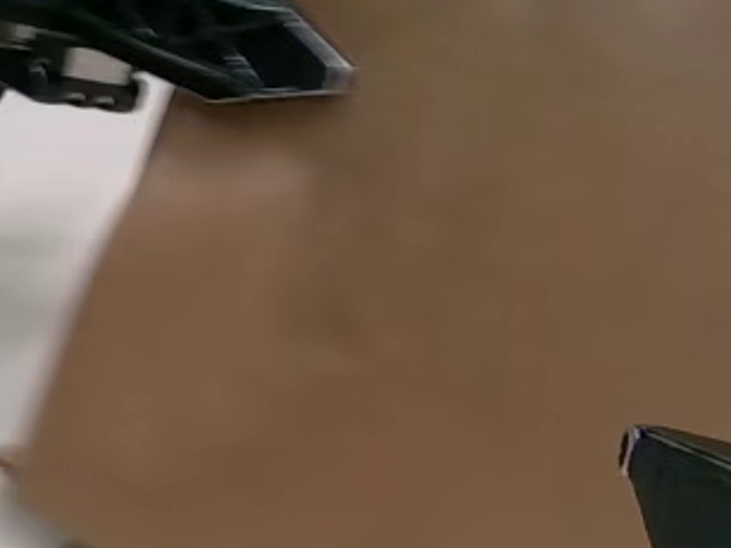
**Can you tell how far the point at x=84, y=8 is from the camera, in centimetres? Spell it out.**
Twenty-two centimetres

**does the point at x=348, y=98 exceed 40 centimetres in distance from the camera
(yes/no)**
No

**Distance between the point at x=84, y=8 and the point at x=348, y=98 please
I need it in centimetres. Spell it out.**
Seven centimetres

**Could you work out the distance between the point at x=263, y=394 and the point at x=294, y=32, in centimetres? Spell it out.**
Eight centimetres

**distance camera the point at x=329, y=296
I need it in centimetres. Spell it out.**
Twenty centimetres

